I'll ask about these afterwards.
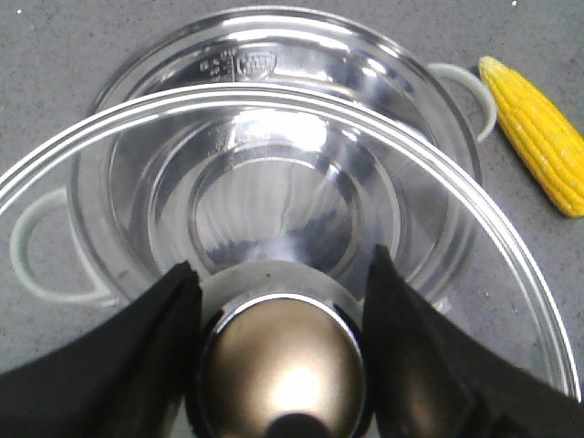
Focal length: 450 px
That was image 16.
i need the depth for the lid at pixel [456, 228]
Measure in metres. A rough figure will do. 0.26
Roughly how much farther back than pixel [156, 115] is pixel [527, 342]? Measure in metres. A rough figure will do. 0.20
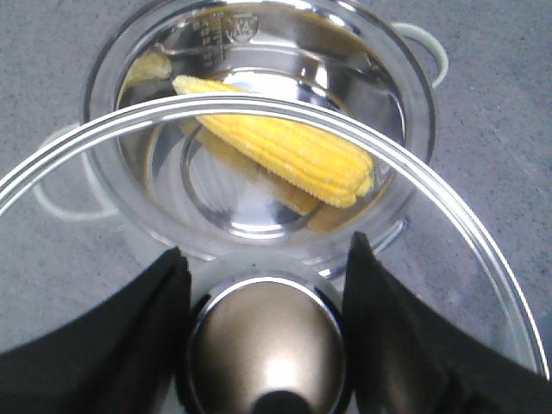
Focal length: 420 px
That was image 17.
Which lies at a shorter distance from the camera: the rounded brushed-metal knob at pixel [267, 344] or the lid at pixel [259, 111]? rounded brushed-metal knob
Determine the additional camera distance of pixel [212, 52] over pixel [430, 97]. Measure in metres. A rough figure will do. 0.08
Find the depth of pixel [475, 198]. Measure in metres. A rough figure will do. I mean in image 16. 0.16
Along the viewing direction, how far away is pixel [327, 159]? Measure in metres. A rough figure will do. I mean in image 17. 0.32
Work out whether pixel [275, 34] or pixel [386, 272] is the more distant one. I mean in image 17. pixel [275, 34]
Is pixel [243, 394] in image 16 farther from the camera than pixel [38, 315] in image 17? no
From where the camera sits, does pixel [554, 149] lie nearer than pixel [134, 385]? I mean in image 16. no
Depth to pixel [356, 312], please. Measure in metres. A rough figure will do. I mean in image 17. 0.11
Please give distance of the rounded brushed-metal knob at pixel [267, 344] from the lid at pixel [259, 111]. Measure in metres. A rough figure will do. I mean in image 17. 0.10
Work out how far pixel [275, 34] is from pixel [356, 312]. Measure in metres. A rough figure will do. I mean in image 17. 0.31
